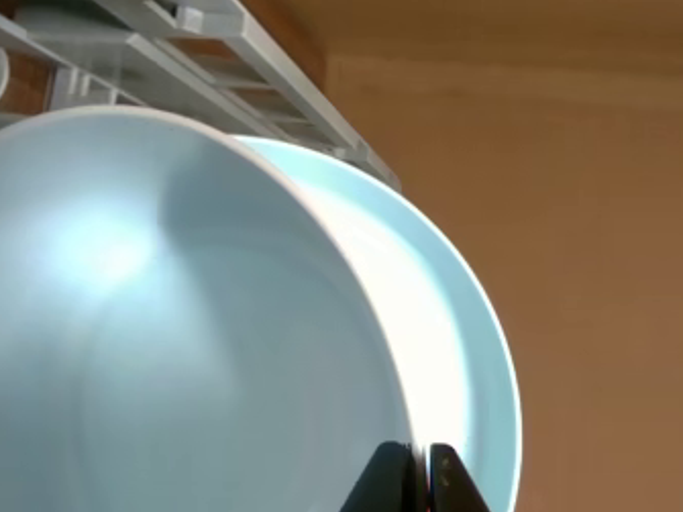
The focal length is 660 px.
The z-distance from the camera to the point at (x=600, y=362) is 530mm.
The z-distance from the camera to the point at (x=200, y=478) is 155mm.
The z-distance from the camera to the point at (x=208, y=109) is 303mm.
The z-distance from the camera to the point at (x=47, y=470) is 158mm.
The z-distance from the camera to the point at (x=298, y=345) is 144mm.
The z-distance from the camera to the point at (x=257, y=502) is 151mm.
